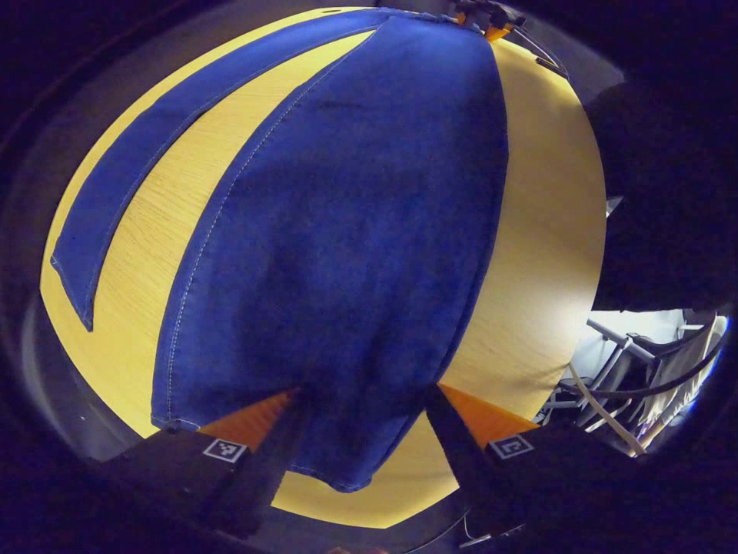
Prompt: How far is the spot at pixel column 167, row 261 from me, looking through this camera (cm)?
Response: About 13.3 centimetres from the camera.

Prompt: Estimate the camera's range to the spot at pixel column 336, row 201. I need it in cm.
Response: I'd say 14.4 centimetres.

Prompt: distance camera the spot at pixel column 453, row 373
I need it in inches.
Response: That's 5.3 inches.

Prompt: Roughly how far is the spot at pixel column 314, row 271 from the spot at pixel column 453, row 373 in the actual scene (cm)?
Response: The distance is about 11.0 centimetres.

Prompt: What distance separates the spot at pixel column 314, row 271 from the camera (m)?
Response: The depth is 0.139 metres.

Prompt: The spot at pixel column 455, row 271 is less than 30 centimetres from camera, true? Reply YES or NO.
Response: YES

